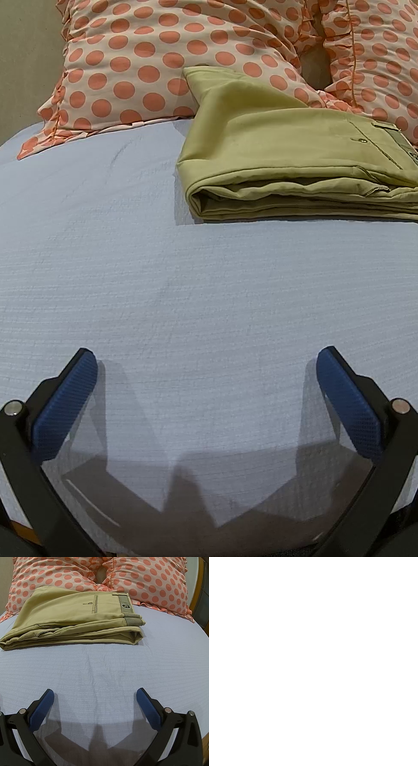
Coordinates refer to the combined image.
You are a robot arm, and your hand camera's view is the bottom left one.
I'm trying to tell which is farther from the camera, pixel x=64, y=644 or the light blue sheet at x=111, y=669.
Looks like pixel x=64, y=644.
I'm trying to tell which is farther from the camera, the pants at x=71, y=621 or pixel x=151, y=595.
Looks like pixel x=151, y=595.
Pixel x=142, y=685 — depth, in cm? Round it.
Estimated at 12 centimeters.
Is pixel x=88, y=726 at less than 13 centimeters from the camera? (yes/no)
Yes
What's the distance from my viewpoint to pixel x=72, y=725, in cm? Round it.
9 centimeters.
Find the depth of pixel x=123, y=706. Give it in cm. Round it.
Looks like 10 centimeters.
